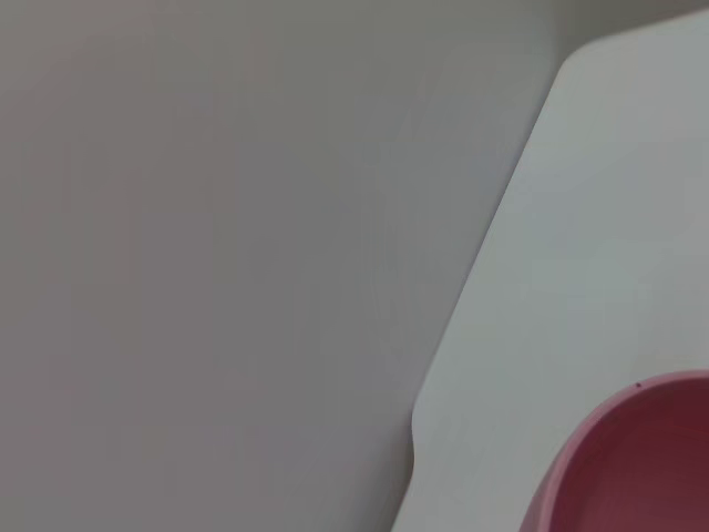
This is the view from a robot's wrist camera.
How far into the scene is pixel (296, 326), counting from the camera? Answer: 442 millimetres
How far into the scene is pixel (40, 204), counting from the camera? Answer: 328 millimetres
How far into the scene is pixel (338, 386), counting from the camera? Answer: 468 millimetres
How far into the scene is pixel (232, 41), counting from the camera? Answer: 401 millimetres
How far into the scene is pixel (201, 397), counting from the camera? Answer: 390 millimetres
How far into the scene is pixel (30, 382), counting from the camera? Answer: 325 millimetres
